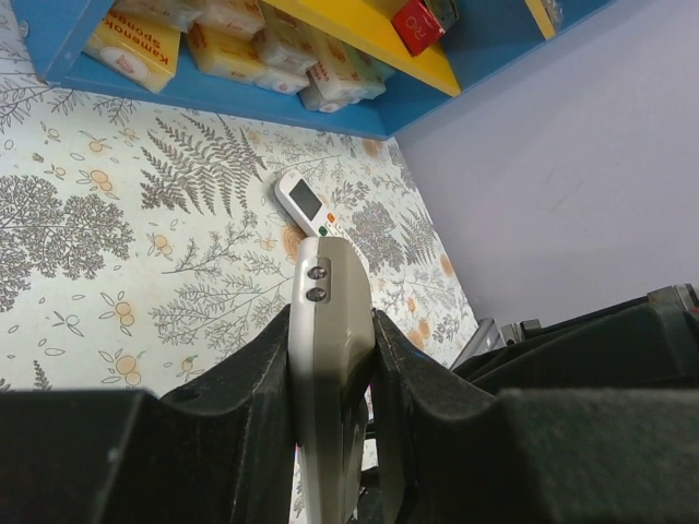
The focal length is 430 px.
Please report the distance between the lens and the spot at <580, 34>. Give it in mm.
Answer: 616 mm
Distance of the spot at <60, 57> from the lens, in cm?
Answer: 27.1 cm
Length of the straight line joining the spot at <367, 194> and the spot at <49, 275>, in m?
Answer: 0.416 m
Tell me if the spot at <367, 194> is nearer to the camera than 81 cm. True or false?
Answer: true
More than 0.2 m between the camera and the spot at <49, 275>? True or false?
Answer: true
